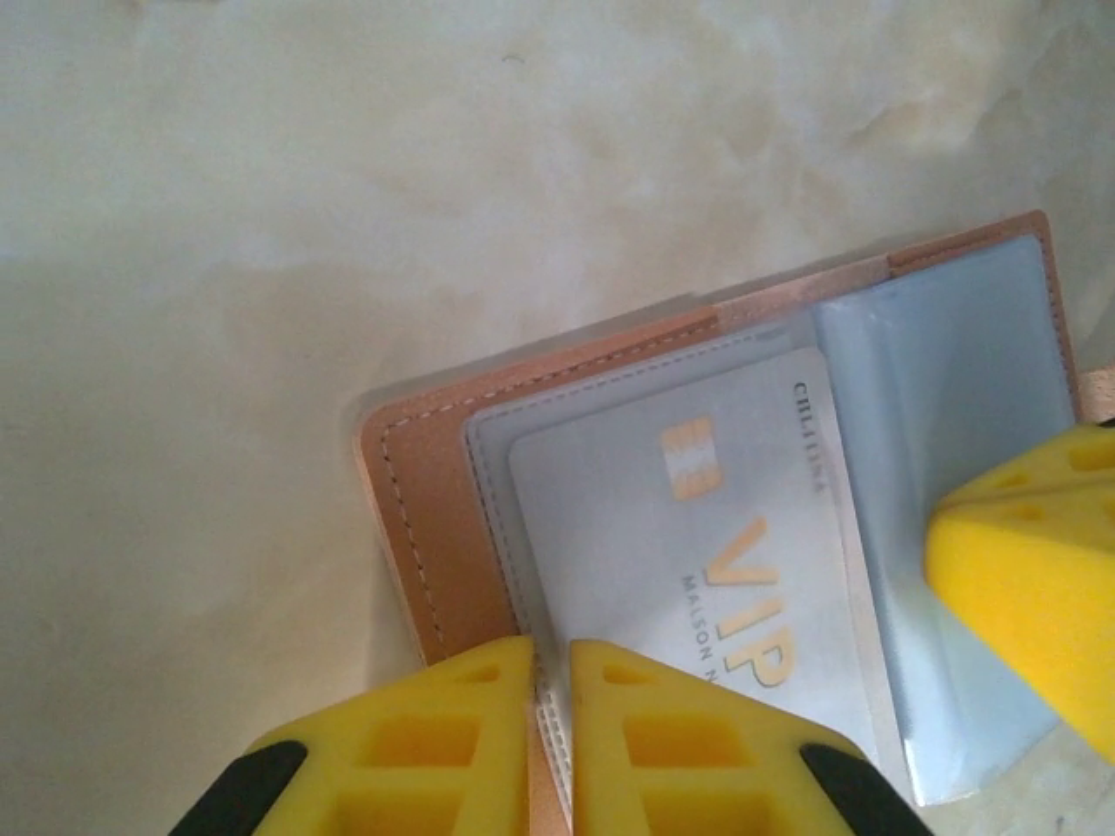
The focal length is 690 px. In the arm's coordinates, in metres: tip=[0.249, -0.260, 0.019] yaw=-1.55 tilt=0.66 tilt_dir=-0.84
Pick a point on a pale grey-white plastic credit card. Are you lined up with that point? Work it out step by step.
Pale grey-white plastic credit card: at (697, 558)
Spot straight below the gripper: (529, 658)
Offset right in the image ≈ 0.023 m
Offset up in the image ≈ 0.014 m
Image right, in the arm's axes = (cos(yaw), sin(yaw)) = (cos(-1.55), sin(-1.55)) = (0.021, -1.000)
Image up, in the arm's axes = (-sin(yaw), cos(yaw)) = (1.000, 0.021)
Move = offset right · image right + offset up · image up = 0.023 · (0.021, -1.000) + 0.014 · (1.000, 0.021) = (0.014, -0.023) m
New position = tip + move = (0.249, -0.260) + (0.014, -0.023) = (0.263, -0.283) m
Distance to move = √(0.014² + (-0.023)²) = 0.027 m
Lined up (within 0.02 m)? 0.027 ≥ 0.02, so no
